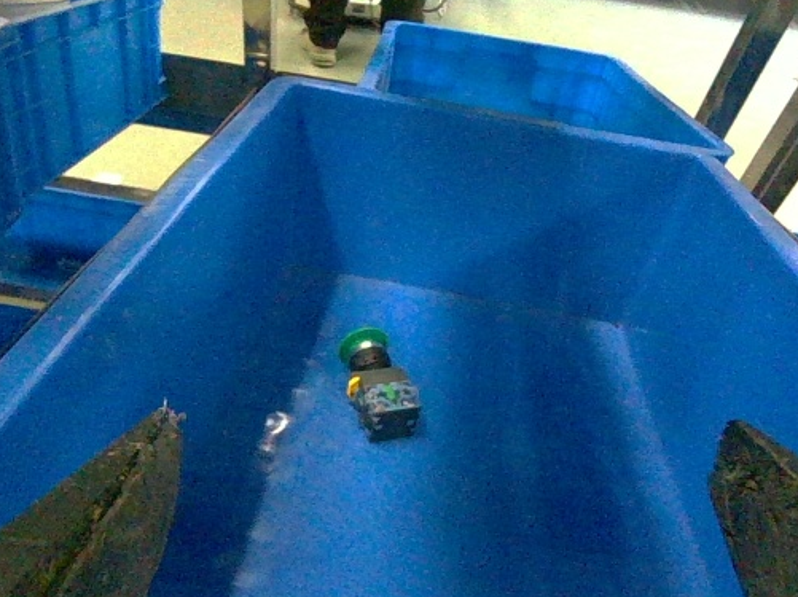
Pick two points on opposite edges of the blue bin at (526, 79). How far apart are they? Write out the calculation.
Actual size ~ 33.9 cm
Edges: (377, 49), (684, 111)
Size in pixels = sqrt((684 - 377)**2 + (111 - 49)**2) = 313 px
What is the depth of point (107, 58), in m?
0.75
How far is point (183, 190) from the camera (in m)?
0.32
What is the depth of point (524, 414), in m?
0.47
